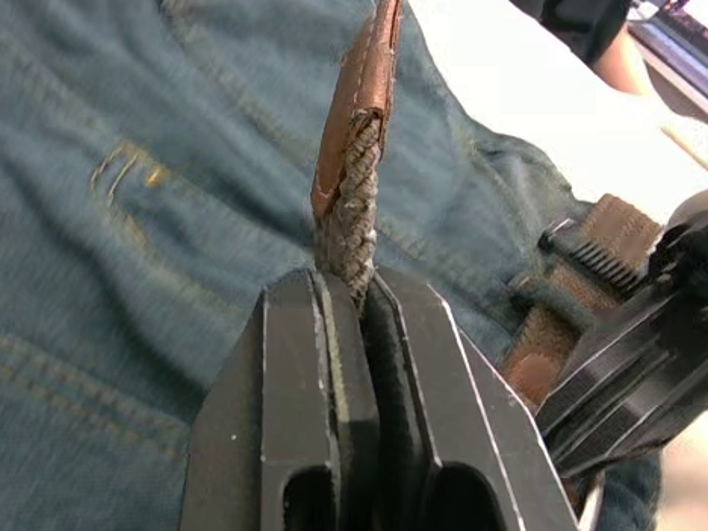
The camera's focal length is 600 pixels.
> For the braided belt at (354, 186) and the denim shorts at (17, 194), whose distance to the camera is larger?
The denim shorts lies farther out.
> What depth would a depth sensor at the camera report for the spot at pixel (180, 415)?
15.3 centimetres from the camera.
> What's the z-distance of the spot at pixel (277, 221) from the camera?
I'd estimate 21.4 centimetres.
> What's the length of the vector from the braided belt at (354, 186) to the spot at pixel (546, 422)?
Somewhere around 10.4 centimetres.
